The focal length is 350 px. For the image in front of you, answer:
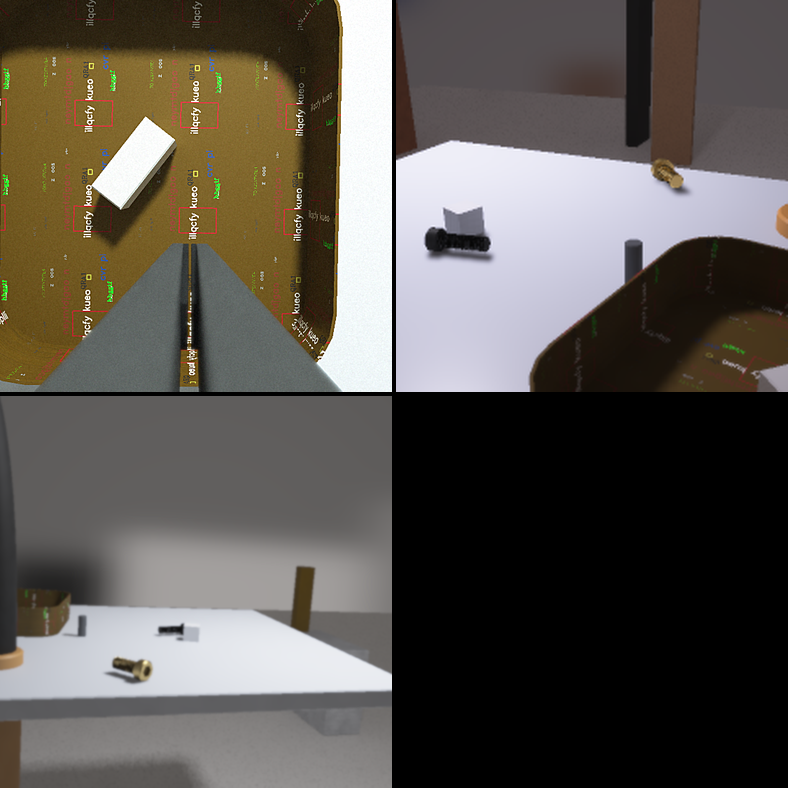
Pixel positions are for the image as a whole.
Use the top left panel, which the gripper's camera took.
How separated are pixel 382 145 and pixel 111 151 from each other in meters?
0.22

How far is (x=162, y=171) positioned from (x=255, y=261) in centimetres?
10.3

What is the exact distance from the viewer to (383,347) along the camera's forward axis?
283mm

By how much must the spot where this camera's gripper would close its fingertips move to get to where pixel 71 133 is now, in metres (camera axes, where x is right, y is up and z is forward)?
(-0.096, 0.073, 0.147)

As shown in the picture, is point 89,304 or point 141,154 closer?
point 141,154

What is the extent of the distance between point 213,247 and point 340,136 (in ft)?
0.41

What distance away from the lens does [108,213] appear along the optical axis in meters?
0.28

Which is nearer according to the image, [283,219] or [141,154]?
[141,154]

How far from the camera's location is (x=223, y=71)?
27.5cm

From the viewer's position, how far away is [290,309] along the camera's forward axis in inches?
10.97

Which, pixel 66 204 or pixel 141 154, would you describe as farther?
pixel 66 204

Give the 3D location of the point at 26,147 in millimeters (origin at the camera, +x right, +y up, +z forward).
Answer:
(-134, 38, 275)

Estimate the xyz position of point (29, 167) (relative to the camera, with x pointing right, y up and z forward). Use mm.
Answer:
(-132, 22, 275)

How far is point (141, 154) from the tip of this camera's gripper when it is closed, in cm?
13.1

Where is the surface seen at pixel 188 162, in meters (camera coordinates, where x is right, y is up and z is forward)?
(-0.006, 0.026, 0.276)

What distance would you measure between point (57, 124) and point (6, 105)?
0.04m

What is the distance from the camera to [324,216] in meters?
0.24

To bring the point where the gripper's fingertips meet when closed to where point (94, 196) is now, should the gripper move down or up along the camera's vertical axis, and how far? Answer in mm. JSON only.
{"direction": "up", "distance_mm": 24}

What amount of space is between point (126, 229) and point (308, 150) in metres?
0.16

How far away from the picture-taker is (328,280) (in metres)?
0.23

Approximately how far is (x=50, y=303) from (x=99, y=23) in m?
0.23

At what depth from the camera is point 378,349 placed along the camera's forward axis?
0.928 feet

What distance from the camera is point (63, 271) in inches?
10.88

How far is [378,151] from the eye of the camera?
281mm

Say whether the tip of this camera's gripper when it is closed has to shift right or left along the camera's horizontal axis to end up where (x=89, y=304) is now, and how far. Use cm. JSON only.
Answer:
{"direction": "left", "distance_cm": 8.3}
